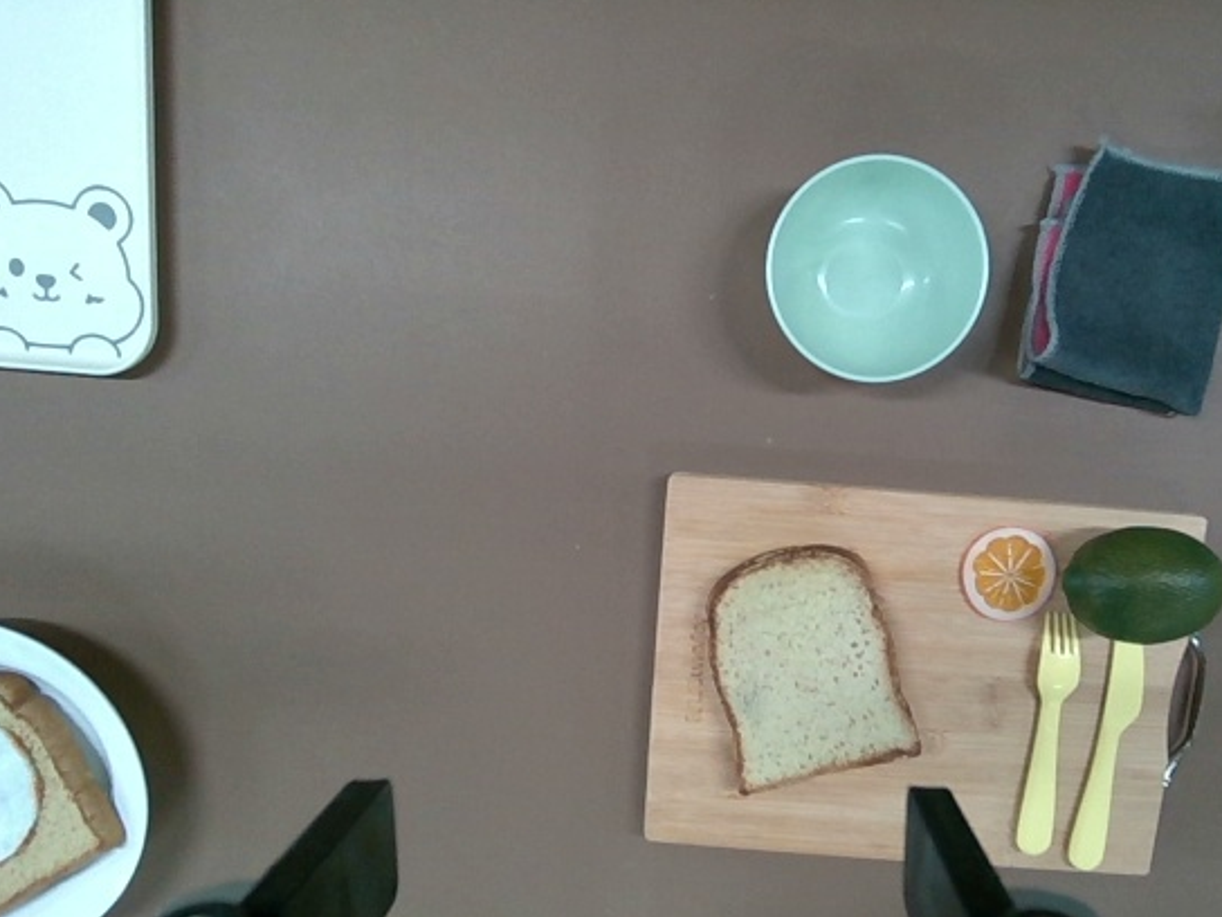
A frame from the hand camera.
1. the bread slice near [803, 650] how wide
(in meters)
0.110
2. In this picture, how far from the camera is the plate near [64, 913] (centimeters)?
55.7
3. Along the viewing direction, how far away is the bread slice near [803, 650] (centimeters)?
52.0
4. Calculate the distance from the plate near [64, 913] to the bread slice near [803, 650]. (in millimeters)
507
